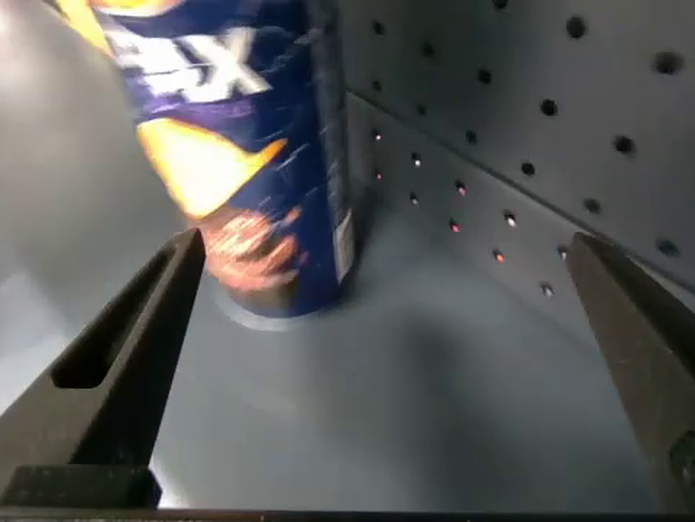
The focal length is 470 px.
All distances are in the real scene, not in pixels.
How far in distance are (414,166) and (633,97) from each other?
0.321 ft

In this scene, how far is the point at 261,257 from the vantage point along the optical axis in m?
0.17

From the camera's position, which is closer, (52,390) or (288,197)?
(52,390)

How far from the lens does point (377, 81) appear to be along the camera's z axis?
0.671ft

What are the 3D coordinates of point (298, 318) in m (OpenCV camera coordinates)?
(-0.023, 0.027, 0.226)

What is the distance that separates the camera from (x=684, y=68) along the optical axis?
4.70 inches

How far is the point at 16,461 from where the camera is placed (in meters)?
0.06

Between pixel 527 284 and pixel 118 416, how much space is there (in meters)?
0.18

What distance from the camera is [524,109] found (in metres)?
0.16

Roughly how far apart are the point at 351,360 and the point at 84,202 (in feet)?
0.65

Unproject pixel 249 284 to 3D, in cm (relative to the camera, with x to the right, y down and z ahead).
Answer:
(-3.9, 1.0, 18.9)

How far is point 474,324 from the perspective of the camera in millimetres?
215

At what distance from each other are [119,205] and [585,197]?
252 mm

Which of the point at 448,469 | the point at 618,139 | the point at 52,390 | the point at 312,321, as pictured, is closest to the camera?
the point at 52,390

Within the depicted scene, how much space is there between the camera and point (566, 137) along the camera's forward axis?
0.15 m

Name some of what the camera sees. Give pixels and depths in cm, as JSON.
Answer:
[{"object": "standing can", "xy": [257, 160], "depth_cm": 14.1}]

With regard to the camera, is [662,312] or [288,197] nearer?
[662,312]

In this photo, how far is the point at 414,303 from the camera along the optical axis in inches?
8.86
